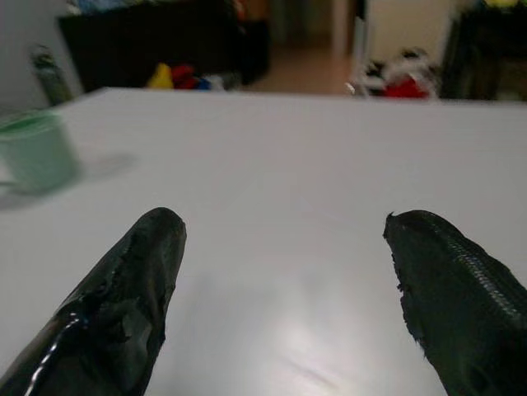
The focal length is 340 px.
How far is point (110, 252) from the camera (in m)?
0.072
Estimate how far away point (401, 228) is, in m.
0.094
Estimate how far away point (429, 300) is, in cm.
8.0
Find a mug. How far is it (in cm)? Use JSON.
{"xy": [33, 153], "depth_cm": 39.6}
